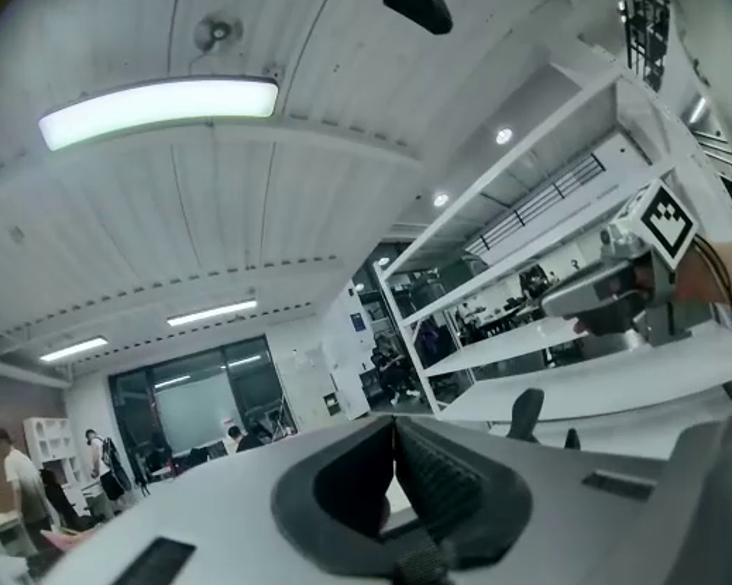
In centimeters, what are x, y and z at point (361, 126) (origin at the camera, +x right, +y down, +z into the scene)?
(-5.8, -135.2, 151.0)

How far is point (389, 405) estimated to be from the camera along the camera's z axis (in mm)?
3863

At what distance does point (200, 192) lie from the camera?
1453mm

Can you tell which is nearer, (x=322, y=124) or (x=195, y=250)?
(x=322, y=124)

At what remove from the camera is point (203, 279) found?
2.394 meters

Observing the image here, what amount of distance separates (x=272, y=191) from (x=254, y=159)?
1.213 ft

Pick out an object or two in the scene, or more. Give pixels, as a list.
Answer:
- long white ceiling strip lamp (157, 112)

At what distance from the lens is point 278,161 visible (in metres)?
1.541

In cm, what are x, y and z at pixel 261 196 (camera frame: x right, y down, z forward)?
(-95.4, -88.1, 179.5)

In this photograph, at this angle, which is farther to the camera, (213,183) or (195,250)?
(195,250)

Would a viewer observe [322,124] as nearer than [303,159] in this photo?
Yes

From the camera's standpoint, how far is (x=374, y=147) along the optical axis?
5.045 feet

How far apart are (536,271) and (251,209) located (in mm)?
3562

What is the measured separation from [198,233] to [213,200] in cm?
44.0

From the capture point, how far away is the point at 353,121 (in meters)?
1.452

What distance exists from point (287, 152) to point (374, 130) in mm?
734

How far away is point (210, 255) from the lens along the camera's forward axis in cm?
216.1

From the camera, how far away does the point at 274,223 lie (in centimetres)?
218.5
